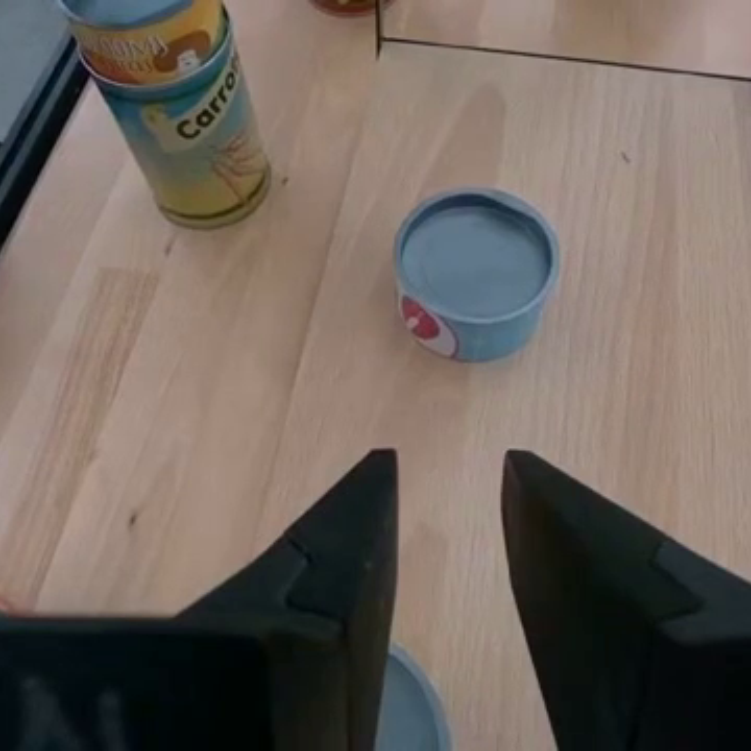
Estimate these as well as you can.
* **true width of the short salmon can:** 2.4 inches
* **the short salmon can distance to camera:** 10.7 inches
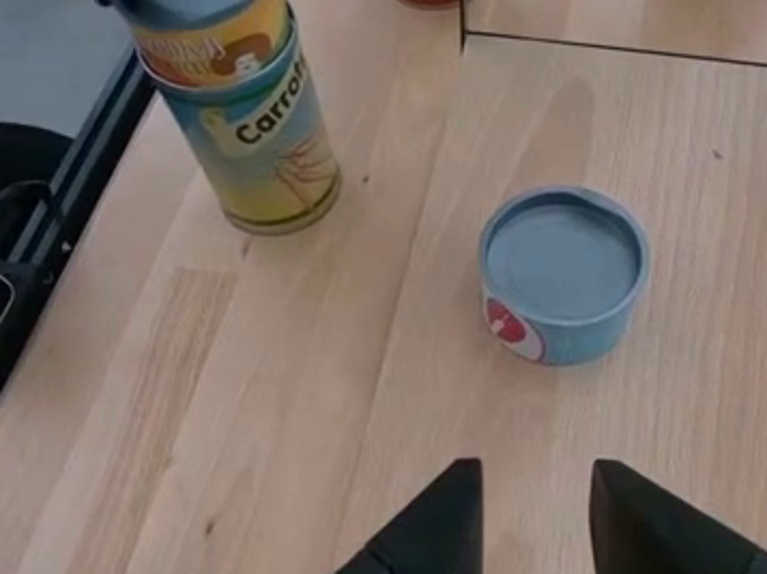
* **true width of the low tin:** 2.4 inches
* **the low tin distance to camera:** 10.7 inches
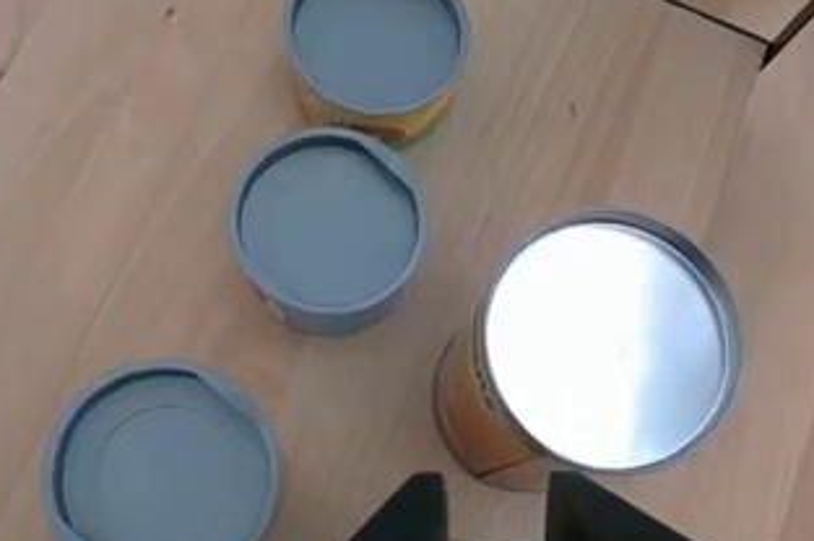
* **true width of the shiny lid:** 2.7 inches
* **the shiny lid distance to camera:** 8.3 inches
